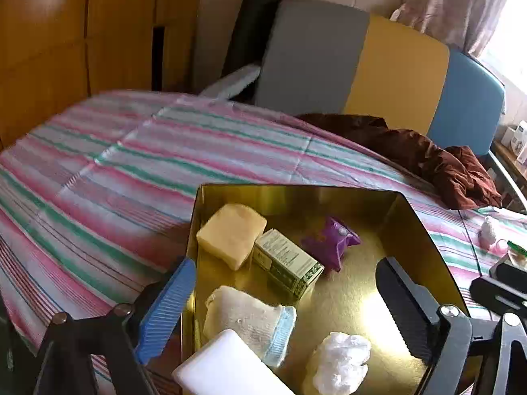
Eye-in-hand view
**Question:** With x increasing rightward, is the step dx from the tray located at <415, 225> to the image centre positive?
**Answer:** no

**Question:** After mirroring the image left-to-right, is the tray located at <415, 225> on the right or left side?
**Answer:** left

**Question:** If some code reports x(the purple foil packet located at <333, 239>) > x(the white soap-like bar located at <238, 382>) for this photo, which way across the image, right or left, does its x-axis run?
**Answer:** right

**Question:** Compared with the purple foil packet located at <333, 239>, does the white soap-like bar located at <238, 382> need the focus ring turned more toward infinity?
**Answer:** no

